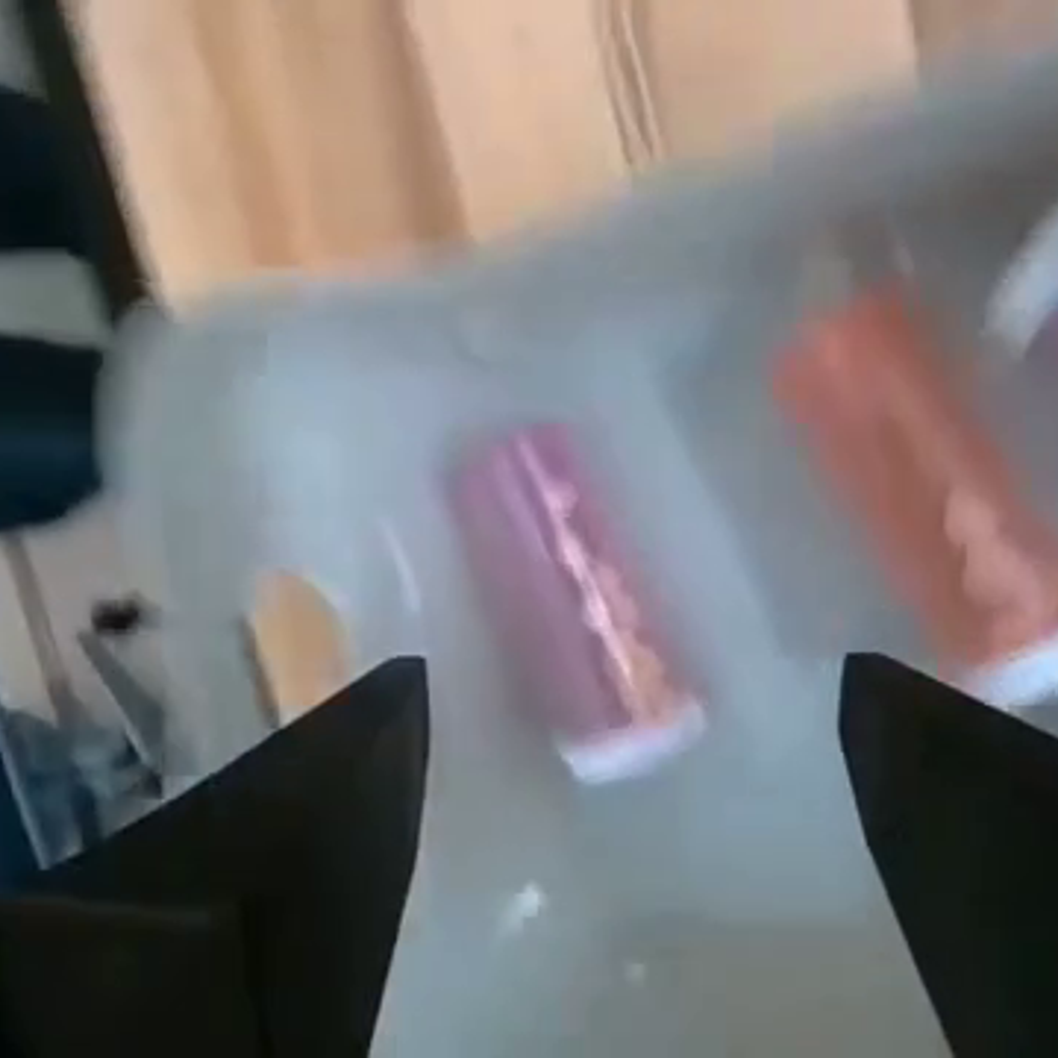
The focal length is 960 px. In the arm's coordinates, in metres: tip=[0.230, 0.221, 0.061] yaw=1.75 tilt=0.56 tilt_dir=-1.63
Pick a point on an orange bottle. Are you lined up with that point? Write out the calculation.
Orange bottle: at (985, 574)
Going straight down, the gripper lands at: (826, 556)
Gap right in the picture ≈ 0.026 m
Gap up in the picture ≈ 0.001 m
Picture right, in the arm's axes = (cos(yaw), sin(yaw)) = (cos(1.75), sin(1.75)) = (-0.178, 0.984)
Picture up, in the arm's axes = (-sin(yaw), cos(yaw)) = (-0.984, -0.178)
Move = gap right × picture right + gap up × picture up = 0.026 × (-0.178, 0.984) + 0.001 × (-0.984, -0.178) = (-0.006, 0.025) m
New position = tip + move = (0.230, 0.221) + (-0.006, 0.025) = (0.224, 0.246) m
Distance to move = √((-0.006)² + 0.025²) = 0.026 m
Lined up (within 0.02 m)? 0.026 ≥ 0.02, so no
